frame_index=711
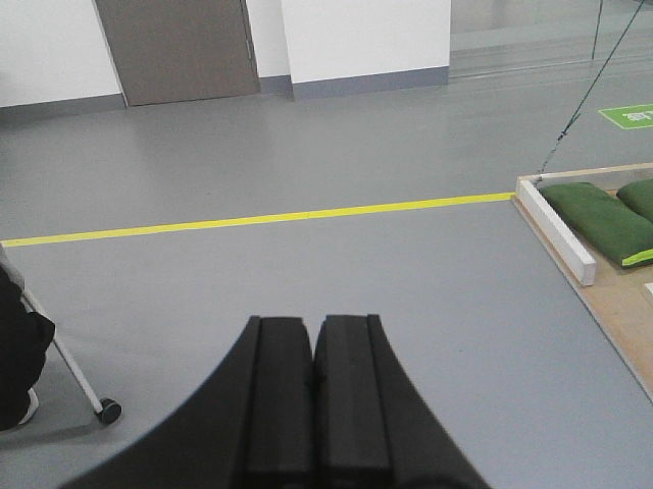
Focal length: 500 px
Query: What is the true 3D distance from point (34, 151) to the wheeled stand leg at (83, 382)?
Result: Straight line: 2.18 meters.
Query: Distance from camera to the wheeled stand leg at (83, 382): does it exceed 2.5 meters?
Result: No.
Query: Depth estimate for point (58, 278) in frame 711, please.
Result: Point (58, 278) in frame 711 sits about 1.78 meters away.
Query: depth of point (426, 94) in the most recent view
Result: About 2.96 meters.
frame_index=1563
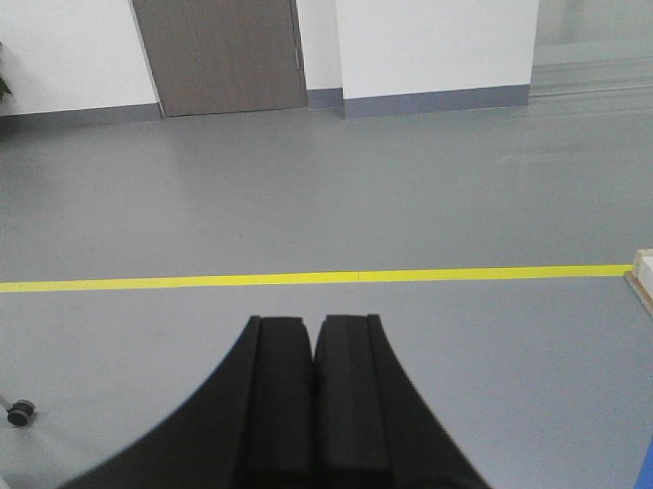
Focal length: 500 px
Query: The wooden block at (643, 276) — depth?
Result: Approximately 1.35 meters.
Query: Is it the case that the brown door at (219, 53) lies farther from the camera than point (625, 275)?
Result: Yes.
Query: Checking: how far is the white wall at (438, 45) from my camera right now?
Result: The camera is 2.53 meters from the white wall at (438, 45).
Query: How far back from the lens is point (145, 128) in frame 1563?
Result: Depth: 3.04 meters.
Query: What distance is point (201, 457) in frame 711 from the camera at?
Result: It's 0.08 meters away.
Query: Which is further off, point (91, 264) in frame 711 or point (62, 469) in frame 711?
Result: Point (91, 264) in frame 711 lies farther out.
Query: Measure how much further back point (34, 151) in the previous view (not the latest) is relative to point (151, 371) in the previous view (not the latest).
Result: Something like 1.60 meters.
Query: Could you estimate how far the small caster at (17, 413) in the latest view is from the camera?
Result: 1.20 meters, roughly.
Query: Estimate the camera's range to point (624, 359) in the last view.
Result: Point (624, 359) in the last view sits about 1.18 meters away.
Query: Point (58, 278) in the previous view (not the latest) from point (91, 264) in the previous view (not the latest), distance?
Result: It's about 0.11 meters.
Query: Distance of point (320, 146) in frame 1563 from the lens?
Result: Somewhere near 2.48 meters.
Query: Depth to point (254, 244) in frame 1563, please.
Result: Its depth is about 1.81 meters.
